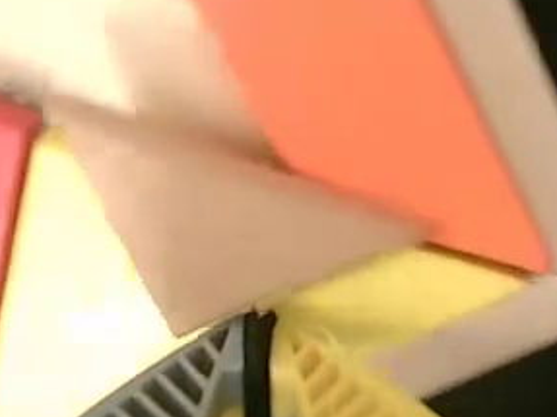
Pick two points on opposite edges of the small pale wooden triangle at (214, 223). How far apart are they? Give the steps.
True span: about 2.7 cm
Endpoints: (172, 330), (242, 155)
Span in the image = sqrt((242 - 172)^2 + (330 - 155)^2) = 188 px
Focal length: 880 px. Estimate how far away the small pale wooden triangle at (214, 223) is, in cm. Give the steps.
Distance = focal length * true span / span in the image = 880 * 2.7 / 188 = 12.6 cm
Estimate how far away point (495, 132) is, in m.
0.12
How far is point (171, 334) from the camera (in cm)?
13.0
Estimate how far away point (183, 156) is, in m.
0.12
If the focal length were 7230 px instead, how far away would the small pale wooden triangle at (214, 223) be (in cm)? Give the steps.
Distance = focal length * true span / span in the image = 7230 * 2.7 / 188 = 103.8 cm
